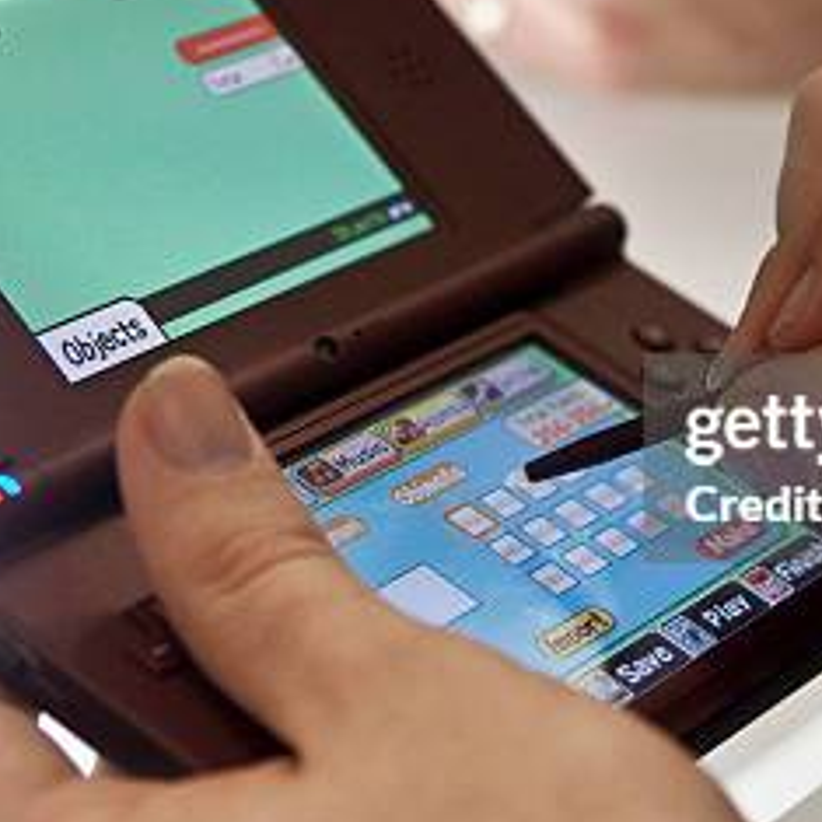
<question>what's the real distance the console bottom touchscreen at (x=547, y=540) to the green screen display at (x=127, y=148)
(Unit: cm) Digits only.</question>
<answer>8.9</answer>
